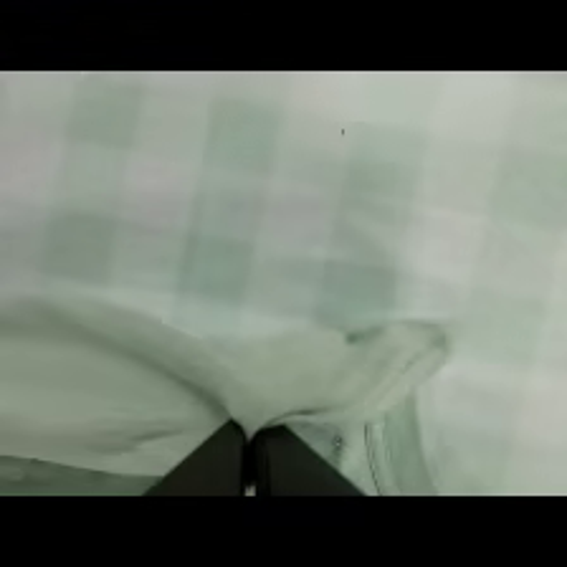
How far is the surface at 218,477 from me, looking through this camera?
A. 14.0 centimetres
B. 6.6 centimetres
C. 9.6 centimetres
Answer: A
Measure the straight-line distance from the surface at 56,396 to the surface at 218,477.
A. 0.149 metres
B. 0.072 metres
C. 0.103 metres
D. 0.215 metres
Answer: D
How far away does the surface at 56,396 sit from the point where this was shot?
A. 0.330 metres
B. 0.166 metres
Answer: A
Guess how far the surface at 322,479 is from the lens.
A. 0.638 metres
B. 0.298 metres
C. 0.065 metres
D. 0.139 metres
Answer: D
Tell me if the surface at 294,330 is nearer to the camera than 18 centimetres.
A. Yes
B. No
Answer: B
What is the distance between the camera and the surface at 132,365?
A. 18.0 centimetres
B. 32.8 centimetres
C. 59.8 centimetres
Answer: B
